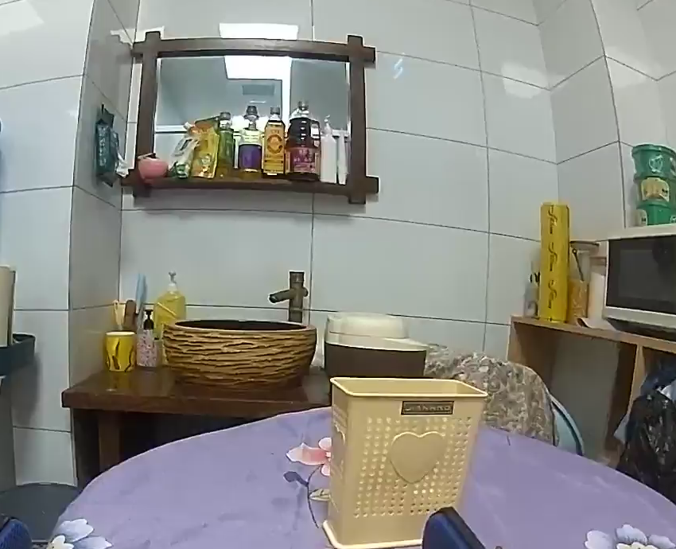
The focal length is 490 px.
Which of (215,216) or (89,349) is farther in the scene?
(215,216)

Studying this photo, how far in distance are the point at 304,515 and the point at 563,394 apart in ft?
4.37

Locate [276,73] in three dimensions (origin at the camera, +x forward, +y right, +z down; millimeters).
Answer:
(1513, -169, -668)

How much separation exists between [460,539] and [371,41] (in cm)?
171.2

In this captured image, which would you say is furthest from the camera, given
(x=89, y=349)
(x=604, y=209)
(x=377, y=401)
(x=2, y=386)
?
(x=604, y=209)

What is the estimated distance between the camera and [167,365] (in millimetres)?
1291

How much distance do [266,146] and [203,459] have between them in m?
1.03

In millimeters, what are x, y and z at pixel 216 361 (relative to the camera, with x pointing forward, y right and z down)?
(1034, -265, 190)

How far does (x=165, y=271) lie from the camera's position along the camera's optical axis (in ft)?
4.69

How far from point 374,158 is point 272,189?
34.8 cm

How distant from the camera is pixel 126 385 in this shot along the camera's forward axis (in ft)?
3.46

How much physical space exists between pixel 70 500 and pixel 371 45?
64.23 inches

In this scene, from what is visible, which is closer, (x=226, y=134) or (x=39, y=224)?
(x=39, y=224)

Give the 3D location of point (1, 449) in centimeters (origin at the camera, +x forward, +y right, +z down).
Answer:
(89.4, -78.3, 38.9)

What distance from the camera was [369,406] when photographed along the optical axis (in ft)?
1.33

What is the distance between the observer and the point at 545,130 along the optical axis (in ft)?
5.42

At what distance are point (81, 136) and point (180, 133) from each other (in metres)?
0.45

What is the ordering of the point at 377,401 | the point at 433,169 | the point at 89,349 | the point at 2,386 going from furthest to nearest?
the point at 433,169, the point at 89,349, the point at 2,386, the point at 377,401

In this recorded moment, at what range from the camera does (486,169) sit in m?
1.61

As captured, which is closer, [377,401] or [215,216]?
[377,401]

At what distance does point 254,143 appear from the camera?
4.610 feet

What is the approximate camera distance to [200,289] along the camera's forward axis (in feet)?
4.74

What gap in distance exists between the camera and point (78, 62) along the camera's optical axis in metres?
1.02
